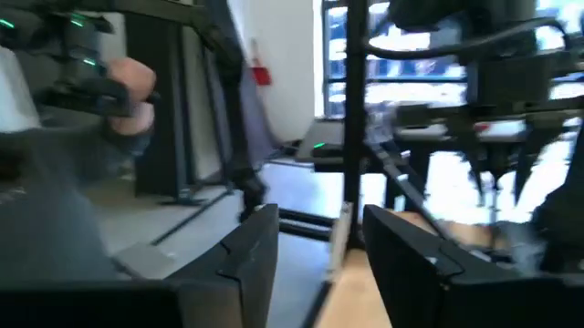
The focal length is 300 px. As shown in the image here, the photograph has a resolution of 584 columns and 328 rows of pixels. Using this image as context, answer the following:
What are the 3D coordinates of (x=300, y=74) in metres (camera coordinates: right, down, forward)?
(0.038, -1.055, 3.482)

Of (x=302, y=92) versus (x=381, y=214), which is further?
(x=302, y=92)

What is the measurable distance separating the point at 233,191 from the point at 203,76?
1146 mm

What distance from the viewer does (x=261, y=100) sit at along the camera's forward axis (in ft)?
11.358

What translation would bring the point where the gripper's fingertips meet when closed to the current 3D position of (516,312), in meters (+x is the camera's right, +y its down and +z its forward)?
(0.021, 0.003, -0.067)

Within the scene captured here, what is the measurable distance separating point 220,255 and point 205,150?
3.130 meters

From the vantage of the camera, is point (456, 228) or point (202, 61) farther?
point (202, 61)

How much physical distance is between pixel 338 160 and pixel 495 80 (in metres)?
0.686

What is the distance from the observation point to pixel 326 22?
10.814ft

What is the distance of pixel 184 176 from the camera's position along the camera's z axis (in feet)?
9.090

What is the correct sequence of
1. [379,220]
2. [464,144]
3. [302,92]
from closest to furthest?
[379,220], [464,144], [302,92]

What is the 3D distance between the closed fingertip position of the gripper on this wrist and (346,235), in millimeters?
493

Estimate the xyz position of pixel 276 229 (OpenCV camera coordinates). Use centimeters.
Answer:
(-0.7, 2.1, 9.3)

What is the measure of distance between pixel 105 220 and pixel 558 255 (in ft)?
9.352

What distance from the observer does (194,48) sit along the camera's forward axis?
2.641 metres

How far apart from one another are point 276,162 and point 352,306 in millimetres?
3048

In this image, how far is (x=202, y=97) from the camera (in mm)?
2867

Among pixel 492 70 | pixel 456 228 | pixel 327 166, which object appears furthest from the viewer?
pixel 327 166

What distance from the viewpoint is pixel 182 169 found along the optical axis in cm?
272.1

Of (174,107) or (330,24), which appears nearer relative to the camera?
(174,107)

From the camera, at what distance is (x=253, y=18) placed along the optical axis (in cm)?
339.2

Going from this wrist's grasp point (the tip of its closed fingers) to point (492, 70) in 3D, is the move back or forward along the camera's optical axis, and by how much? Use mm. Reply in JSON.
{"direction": "forward", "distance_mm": 138}

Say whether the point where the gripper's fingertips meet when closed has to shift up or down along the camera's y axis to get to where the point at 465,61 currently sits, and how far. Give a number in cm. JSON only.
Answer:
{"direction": "up", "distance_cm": 11.1}

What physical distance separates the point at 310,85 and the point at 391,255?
355.8cm

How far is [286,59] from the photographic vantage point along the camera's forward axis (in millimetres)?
3460

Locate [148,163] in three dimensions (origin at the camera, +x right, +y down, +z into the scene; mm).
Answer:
(-1397, 0, 2752)

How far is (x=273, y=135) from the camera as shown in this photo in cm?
374.4
